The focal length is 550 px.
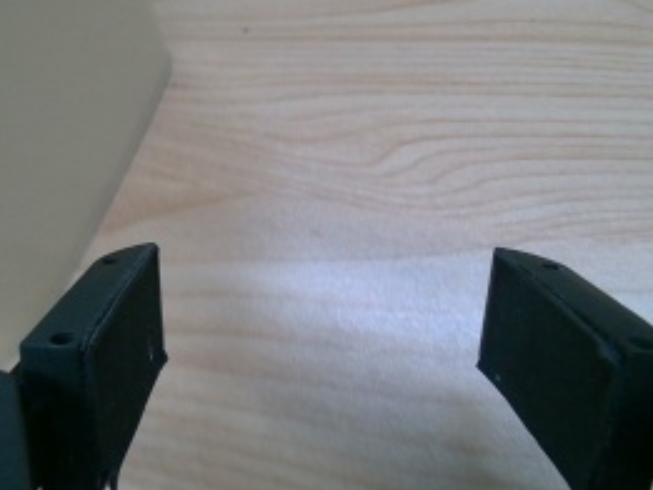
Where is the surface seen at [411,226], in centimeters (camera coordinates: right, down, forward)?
(2.3, -0.5, 15.1)

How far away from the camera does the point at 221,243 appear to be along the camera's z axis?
154 mm

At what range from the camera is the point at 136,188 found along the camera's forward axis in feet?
0.550

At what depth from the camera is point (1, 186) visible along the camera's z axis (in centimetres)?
12.2

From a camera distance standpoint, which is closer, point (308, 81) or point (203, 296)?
point (203, 296)

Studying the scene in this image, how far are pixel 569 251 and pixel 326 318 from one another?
2.49 inches

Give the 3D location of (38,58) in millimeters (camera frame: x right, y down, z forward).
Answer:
(-70, -45, 126)

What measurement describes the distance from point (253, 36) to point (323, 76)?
0.036 meters

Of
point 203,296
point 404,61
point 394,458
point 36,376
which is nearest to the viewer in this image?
point 36,376

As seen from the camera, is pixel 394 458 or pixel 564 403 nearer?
pixel 564 403

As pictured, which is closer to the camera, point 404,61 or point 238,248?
point 238,248

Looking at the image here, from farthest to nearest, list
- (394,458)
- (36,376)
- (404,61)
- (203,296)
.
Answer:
(404,61) → (203,296) → (394,458) → (36,376)

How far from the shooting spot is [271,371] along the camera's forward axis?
0.134 metres

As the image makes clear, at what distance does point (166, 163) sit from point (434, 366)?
10.3 cm

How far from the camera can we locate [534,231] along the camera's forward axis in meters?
0.147

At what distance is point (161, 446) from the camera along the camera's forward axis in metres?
0.127

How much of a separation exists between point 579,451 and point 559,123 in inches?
4.42

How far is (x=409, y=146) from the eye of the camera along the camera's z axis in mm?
165

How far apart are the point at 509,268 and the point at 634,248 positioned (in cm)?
6.6

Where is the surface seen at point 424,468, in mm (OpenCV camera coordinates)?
(21, 48, 120)

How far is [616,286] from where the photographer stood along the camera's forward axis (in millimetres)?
137

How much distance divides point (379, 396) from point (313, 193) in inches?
2.41

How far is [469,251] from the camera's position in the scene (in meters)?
0.145
